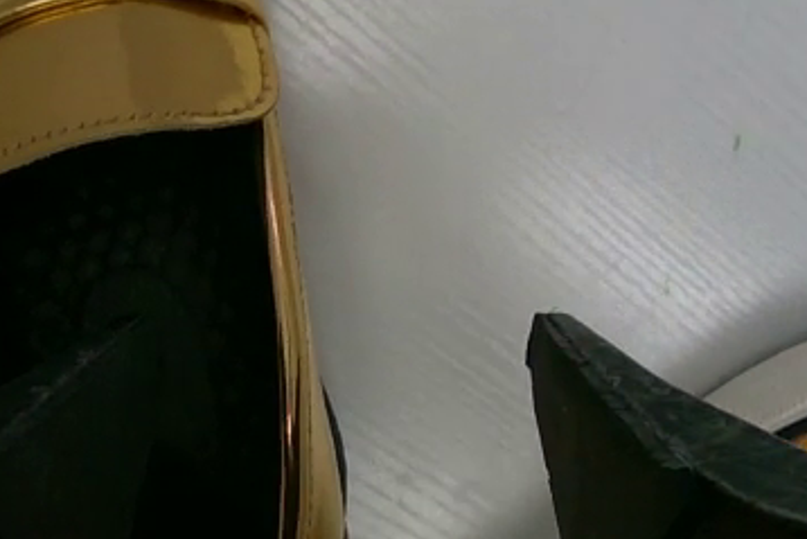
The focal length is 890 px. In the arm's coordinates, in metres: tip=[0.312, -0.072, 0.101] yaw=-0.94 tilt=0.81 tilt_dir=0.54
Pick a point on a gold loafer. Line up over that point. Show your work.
Gold loafer: pixel (59, 21)
Spot straight below the gripper: (325, 266)
Error right in the picture ~ -0.049 m
Error up in the picture ~ 0.053 m
Picture right, in the arm's axes = (cos(yaw), sin(yaw)) = (cos(-0.94), sin(-0.94)) = (0.590, -0.808)
Picture up, in the arm's axes = (-sin(yaw), cos(yaw)) = (0.808, 0.590)
Move = error right * picture right + error up * picture up = -0.049 * (0.590, -0.808) + 0.053 * (0.808, 0.590) = (0.014, 0.071) m
New position = tip + move = (0.312, -0.072) + (0.014, 0.071) = (0.326, -0.001) m
Distance to move = sqrt(0.014**2 + 0.071**2) = 0.072 m
Lined up before moving (within 0.02 m)? 0.072 >= 0.02, so no
